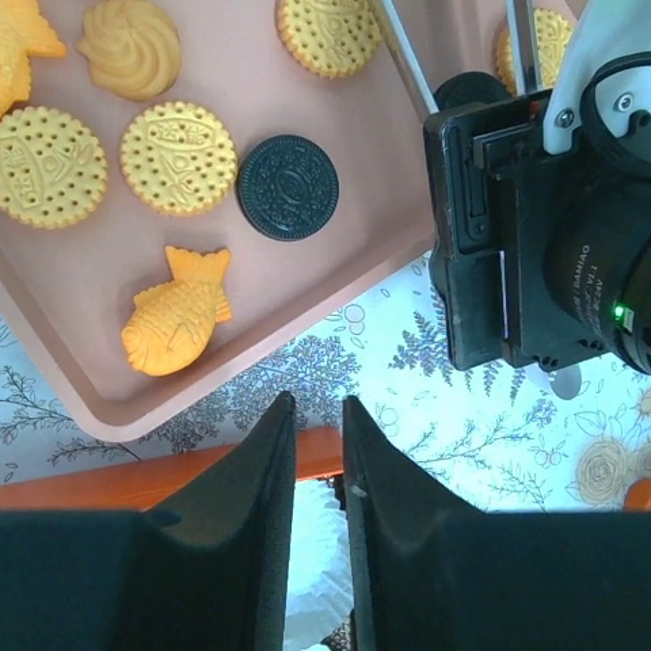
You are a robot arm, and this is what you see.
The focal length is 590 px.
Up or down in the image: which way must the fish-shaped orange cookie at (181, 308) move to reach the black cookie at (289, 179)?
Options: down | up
up
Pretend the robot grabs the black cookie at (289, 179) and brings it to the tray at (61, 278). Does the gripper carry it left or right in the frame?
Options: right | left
left
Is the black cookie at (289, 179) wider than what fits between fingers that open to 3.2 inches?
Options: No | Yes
No
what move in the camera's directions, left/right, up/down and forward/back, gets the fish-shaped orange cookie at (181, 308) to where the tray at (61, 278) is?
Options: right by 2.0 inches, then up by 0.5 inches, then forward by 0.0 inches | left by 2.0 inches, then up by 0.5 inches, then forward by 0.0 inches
left by 2.0 inches, then up by 0.5 inches, then forward by 0.0 inches
